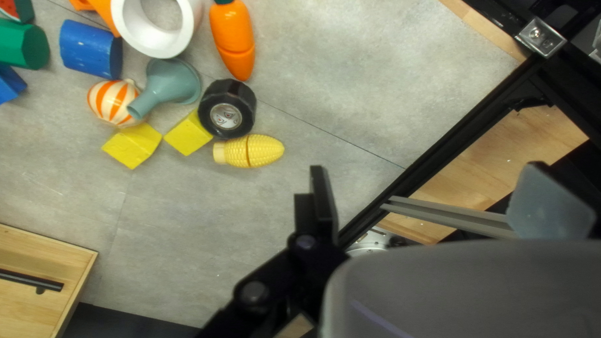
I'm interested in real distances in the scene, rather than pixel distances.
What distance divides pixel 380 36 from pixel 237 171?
0.231 meters

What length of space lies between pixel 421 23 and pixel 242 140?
0.675 feet

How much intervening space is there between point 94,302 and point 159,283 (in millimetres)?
182

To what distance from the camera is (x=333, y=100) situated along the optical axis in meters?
0.353

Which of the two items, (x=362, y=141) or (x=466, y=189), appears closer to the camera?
(x=362, y=141)

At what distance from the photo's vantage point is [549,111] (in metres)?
0.351

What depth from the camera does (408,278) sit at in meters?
0.074

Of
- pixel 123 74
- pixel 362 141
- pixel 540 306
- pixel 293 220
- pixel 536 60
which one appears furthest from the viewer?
pixel 293 220

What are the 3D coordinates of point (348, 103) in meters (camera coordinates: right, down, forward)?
(0.053, -0.072, 0.355)

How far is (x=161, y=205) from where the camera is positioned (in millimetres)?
476

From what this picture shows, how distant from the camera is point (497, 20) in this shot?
296 millimetres

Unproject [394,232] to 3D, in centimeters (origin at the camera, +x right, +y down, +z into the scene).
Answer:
(14.1, 8.8, 49.2)

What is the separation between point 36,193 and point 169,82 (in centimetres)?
30.1

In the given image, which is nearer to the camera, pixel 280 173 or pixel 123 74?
pixel 123 74

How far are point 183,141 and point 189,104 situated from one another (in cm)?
4.0

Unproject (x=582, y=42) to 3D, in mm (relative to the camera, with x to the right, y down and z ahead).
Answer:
(232, -106, 275)

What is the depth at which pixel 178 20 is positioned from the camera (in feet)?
0.982

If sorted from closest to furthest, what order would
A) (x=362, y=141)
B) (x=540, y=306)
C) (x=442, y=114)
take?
(x=540, y=306) < (x=442, y=114) < (x=362, y=141)

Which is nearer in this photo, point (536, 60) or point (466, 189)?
point (536, 60)

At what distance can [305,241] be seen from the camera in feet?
0.348

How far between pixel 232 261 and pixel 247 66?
1.221ft

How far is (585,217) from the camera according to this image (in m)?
0.114

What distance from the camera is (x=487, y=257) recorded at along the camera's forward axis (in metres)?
0.078
